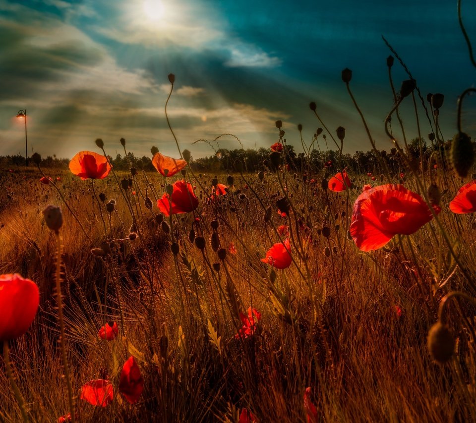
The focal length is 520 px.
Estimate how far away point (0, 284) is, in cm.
38.9
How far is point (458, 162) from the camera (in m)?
0.337
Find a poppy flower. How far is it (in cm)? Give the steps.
Position in the image: (387, 215)
Endpoints: (350, 229), (436, 205)
Span in pixels = sqrt((436 - 350)^2 + (229 - 205)^2) = 89 px
Real span: about 7.7 cm
Depth = focal length * real span / span in pixels = 520 * 7.7 / 89 = 45.0 cm
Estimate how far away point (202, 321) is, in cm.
63.1
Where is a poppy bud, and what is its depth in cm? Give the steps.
Position in the image: (441, 343)
Endpoints: (437, 322), (444, 362)
Span in pixels = sqrt((444 - 437)^2 + (362 - 322)^2) = 41 px
Real span: about 2.5 cm
Depth = focal length * real span / span in pixels = 520 * 2.5 / 41 = 31.7 cm
